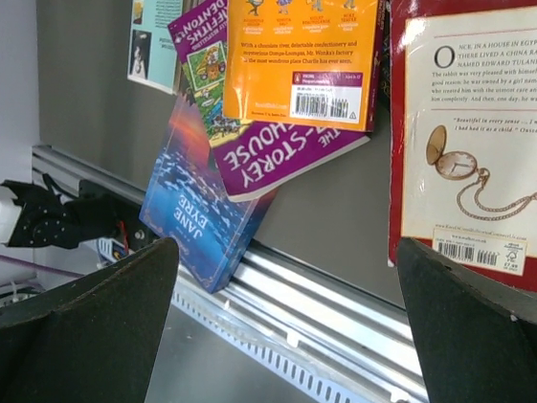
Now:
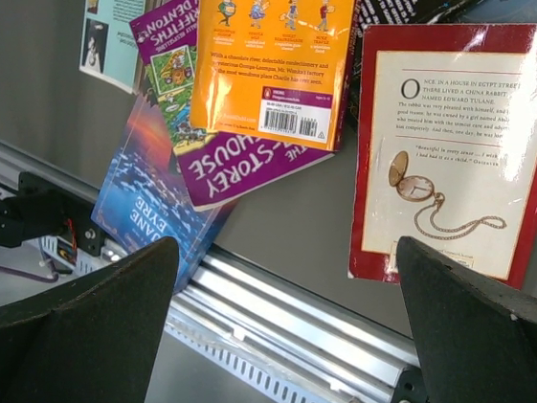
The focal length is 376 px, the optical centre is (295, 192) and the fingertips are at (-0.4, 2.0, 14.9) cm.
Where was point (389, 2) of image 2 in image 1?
out of view
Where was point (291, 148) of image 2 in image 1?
[324, 134]
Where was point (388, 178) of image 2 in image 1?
[425, 156]
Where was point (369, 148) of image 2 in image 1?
[404, 125]
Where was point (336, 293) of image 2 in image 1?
[381, 288]
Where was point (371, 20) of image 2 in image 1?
out of view
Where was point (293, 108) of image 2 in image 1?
[323, 91]
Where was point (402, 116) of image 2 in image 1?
[437, 87]
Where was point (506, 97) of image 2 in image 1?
out of view
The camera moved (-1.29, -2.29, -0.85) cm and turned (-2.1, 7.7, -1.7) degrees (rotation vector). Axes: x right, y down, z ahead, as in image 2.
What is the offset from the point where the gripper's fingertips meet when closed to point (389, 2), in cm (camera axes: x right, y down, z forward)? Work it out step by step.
Same point in image 1: out of view, so can't triangulate
Estimated depth: about 25.8 cm
Right of the camera: about 6.5 cm
Down from the camera: about -13.2 cm
From the fingertips = (right, down, depth) - fingertips = (6.5, -13.2, 25.8) - (-0.4, 2.0, 14.9) = (6.9, -15.2, 10.9) cm
Would closing now pinch that exact spot? no
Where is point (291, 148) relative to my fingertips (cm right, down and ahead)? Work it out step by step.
Same point in image 1: (324, 134)
Lens distortion: small
Corrected for the turn = (324, 134) rotated by (2.1, -7.7, 1.7) degrees = (275, 120)
Shift in y = 120 - 148 = -28 px
Pixels from centre = 120 - 192 = -72 px
Depth = (focal length * move down - pixels from centre * move ahead) / shift = (376 * (-2.29) - (-72) * (-0.85)) / (-28) = (-861.04 - 61.2) / (-28) = -922.24 / (-28) = 32.9 cm
Right of the camera = (x - centre x) * depth / focal length = (291 - 295) * 32.9 / 376 = -0.3 cm
Down from the camera = (y - centre y) * depth / focal length = (148 - 192) * 32.9 / 376 = -3.8 cm
From the fingertips = (right, down, depth) - fingertips = (-0.3, -3.8, 32.9) - (-0.4, 2.0, 14.9) = (0.1, -5.8, 18.0) cm
Would closing now pinch that exact spot? no
